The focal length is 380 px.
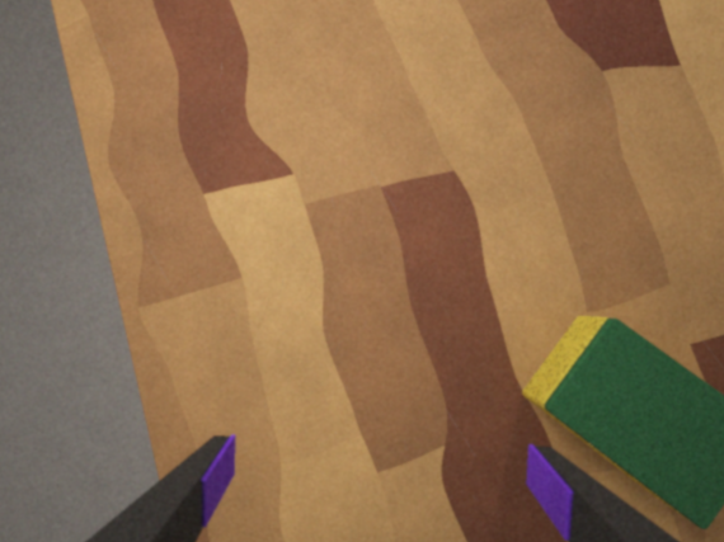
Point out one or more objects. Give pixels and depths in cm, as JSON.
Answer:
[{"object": "sponge", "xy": [648, 416], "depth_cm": 20.9}]

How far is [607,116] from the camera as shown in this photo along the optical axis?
264 mm

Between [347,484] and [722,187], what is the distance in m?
0.32

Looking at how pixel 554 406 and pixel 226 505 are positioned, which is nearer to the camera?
pixel 554 406

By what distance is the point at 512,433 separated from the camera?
249mm

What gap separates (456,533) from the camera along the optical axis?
24.5 cm

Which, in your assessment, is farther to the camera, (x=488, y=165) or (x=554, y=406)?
(x=488, y=165)

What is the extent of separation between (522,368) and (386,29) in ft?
0.86

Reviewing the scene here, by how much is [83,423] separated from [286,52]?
1227mm

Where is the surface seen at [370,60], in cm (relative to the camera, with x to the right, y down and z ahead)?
(0.6, -15.6, 27.6)

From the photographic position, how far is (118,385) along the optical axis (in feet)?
3.49

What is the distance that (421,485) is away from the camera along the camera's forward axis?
24.9cm

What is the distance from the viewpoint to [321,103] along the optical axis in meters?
0.27

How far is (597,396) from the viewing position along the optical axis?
0.693ft

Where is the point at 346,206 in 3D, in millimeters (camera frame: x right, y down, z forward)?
(-12, -47, 267)

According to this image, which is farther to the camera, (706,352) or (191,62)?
(191,62)

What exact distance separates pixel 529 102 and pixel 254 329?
9.95 inches

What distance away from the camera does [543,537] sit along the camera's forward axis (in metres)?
0.24
